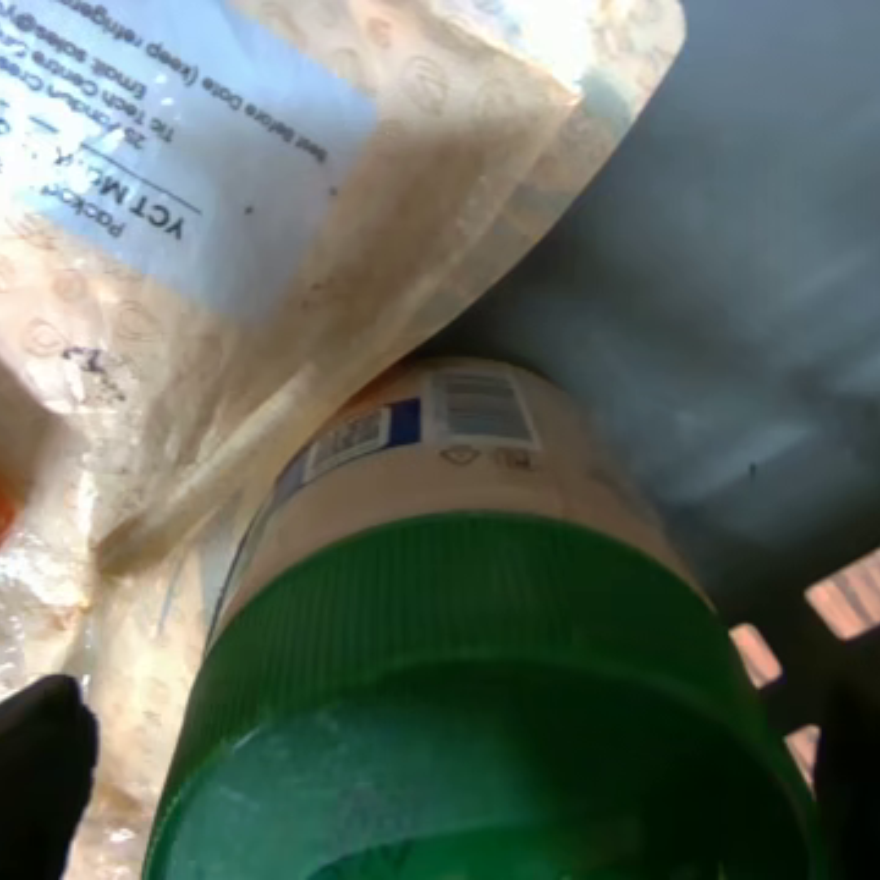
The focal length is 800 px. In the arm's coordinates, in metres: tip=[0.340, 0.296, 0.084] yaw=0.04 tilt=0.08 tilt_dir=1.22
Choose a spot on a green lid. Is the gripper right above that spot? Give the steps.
Green lid: at (477, 712)
Spot straight below the gripper: (405, 495)
Gap right in the image ≈ 0.005 m
Gap up in the image ≈ 0.024 m (measured parallel to the ground, though from here the point appears below the landing spot)
Image right, in the arm's axes = (cos(yaw), sin(yaw)) = (cos(0.04), sin(0.04)) = (0.999, 0.040)
Image up, in the arm's axes = (-sin(yaw), cos(yaw)) = (-0.040, 0.999)
Move = gap right × image right + gap up × image up = 0.005 × (0.999, 0.040) + 0.024 × (-0.040, 0.999) = (0.004, 0.024) m
Target = tip + move = (0.340, 0.296) + (0.004, 0.024) = (0.344, 0.320) m
Length of the move = √(0.004² + 0.024²) = 0.024 m
Lined up (within 0.02 m)? 0.024 ≥ 0.02, so no
